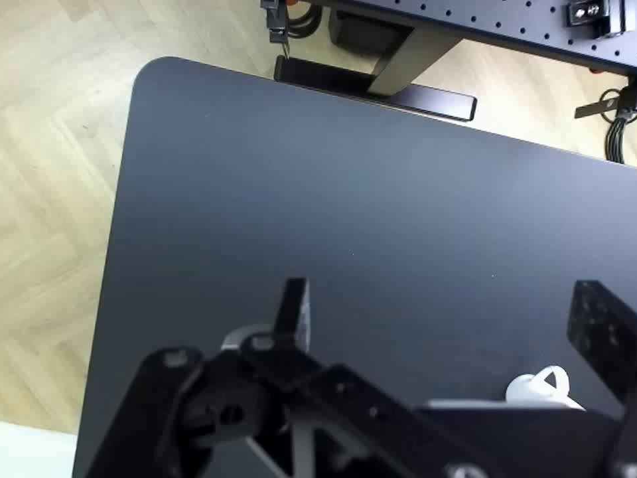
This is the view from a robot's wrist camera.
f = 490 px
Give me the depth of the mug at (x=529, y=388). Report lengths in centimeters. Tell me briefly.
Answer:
Depth: 72.2 cm.
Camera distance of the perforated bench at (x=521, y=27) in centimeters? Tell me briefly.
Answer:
56.5 cm, roughly.
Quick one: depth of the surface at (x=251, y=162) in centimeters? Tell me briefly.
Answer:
Roughly 71.3 cm.
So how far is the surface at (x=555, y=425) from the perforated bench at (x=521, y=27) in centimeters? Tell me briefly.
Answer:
Roughly 58.9 cm.
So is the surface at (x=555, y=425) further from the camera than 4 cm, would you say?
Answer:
Yes
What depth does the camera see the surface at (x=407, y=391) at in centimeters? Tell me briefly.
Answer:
Close to 77.2 cm.
